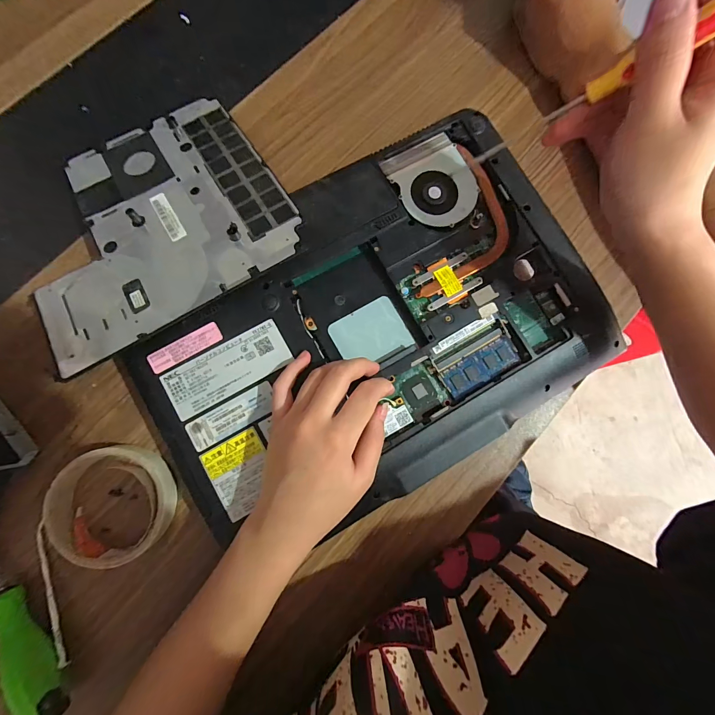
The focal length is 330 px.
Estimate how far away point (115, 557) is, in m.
0.246
